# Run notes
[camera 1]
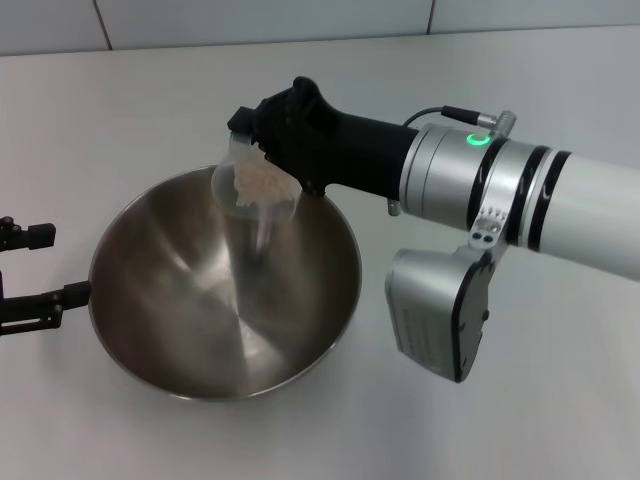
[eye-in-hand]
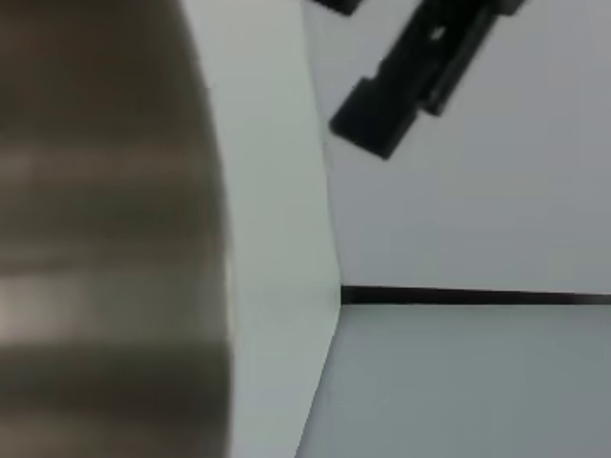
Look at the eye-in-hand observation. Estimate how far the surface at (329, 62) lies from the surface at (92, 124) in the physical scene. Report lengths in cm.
~48.5 cm

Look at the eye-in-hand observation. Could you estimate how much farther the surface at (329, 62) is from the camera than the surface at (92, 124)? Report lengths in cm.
~47.1 cm

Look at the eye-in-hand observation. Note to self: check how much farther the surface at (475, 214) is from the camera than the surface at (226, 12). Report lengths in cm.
~20.0 cm

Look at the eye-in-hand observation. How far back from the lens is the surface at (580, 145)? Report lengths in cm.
~71.5 cm

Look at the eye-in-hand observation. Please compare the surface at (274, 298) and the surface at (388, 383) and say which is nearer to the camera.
the surface at (274, 298)

